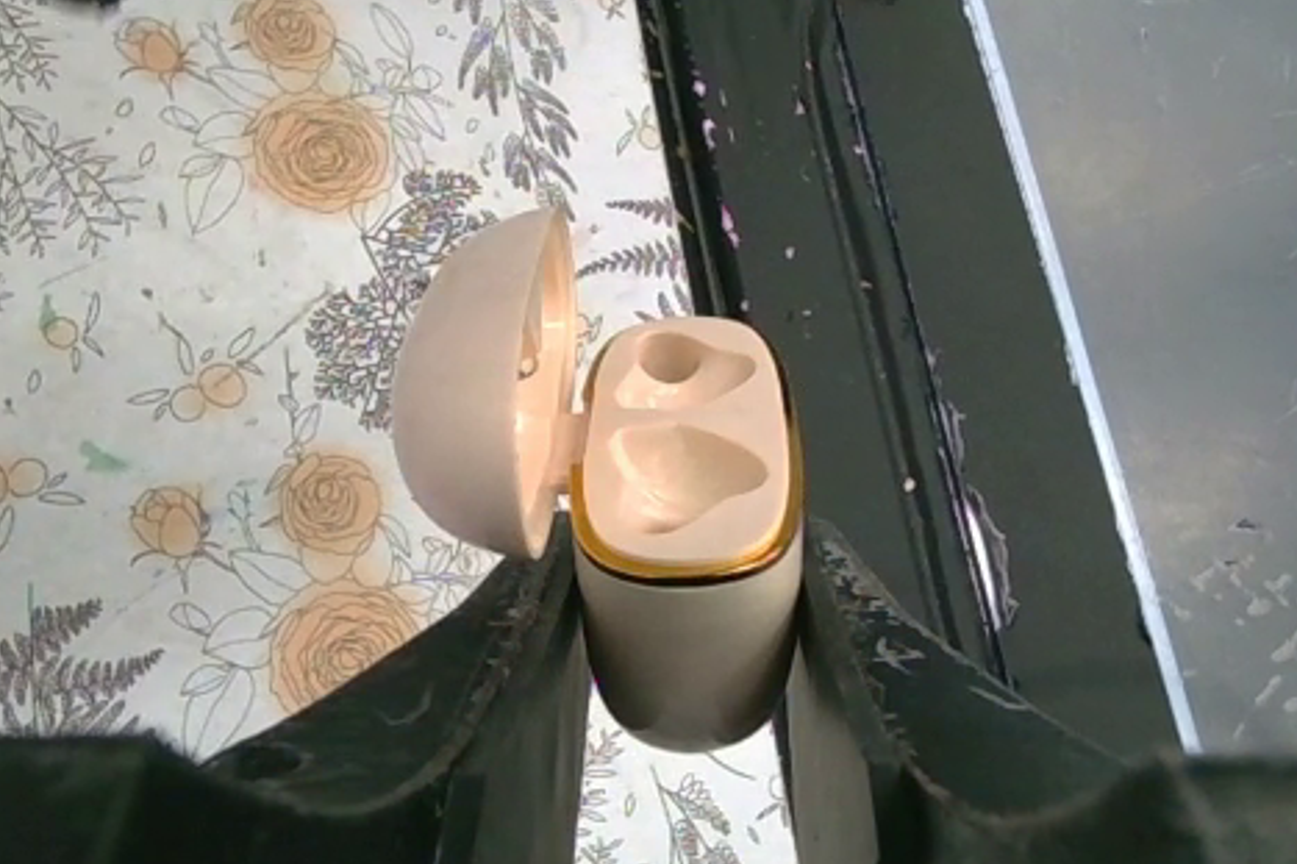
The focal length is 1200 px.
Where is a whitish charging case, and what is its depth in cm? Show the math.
Pixel: (670, 465)
Opposite edges: (444, 263), (791, 638)
Size in pixels = √((791 − 444)² + (638 − 263)²) = 511 px
True size ≈ 5.2 cm
Distance from the camera = focal length × true size / size in pixels = 1200 × 5.2 / 511 = 12.2 cm
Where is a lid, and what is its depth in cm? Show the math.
Pixel: (481, 426)
Opposite edges: (391, 386), (569, 382)
Size in pixels = √((569 − 391)² + (386 − 382)²) = 178 px
True size ≈ 1.8 cm
Distance from the camera = focal length × true size / size in pixels = 1200 × 1.8 / 178 = 12.1 cm
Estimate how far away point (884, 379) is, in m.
0.391
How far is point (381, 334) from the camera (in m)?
0.339
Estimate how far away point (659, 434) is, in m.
0.125
